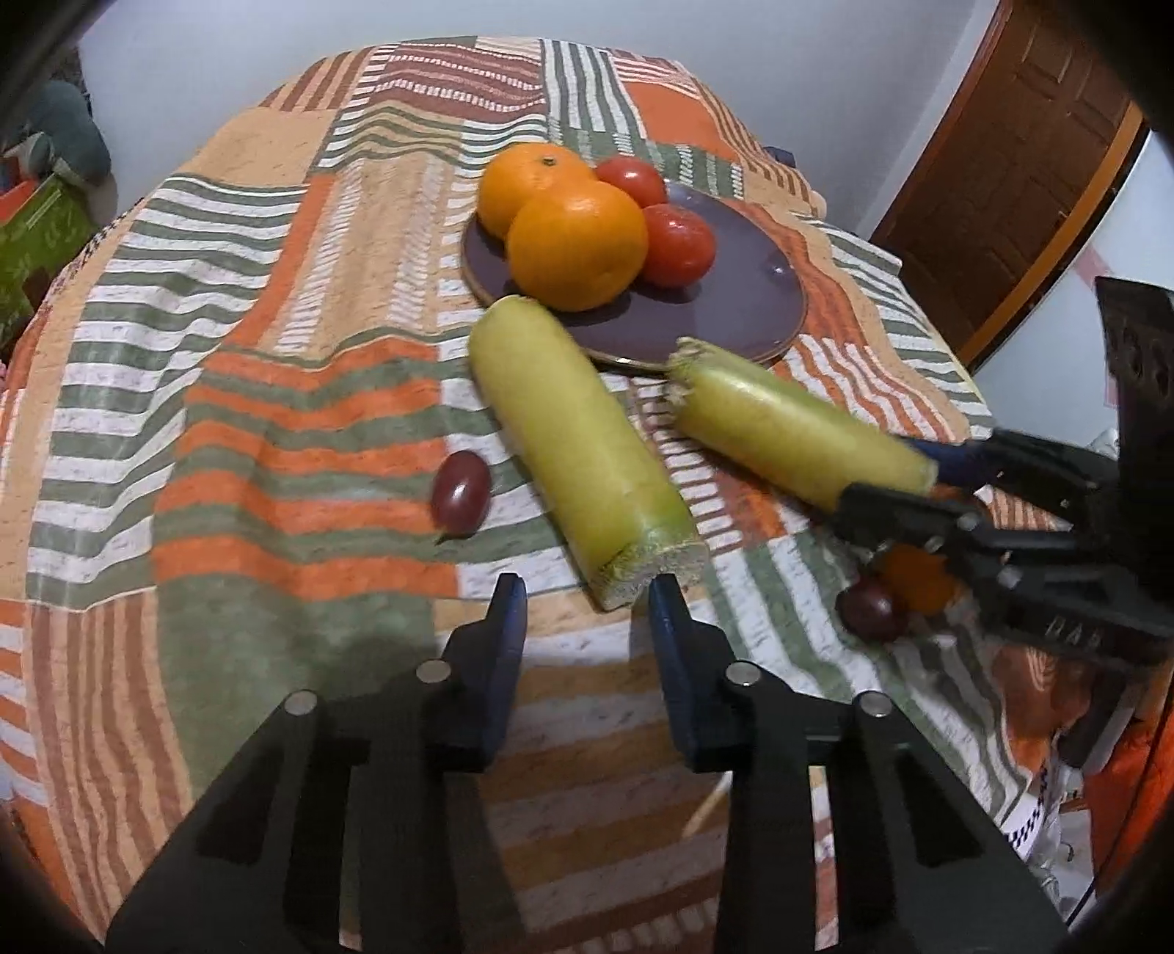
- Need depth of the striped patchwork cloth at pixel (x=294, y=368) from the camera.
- around 16.2 cm
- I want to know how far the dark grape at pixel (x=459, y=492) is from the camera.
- around 13.0 cm
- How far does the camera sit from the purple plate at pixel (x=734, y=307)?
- around 22.3 cm
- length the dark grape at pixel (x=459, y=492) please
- around 2.7 cm
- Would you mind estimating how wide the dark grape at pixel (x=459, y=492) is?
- around 1.9 cm
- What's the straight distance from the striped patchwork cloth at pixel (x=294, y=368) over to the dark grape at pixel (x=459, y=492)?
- around 10.8 cm
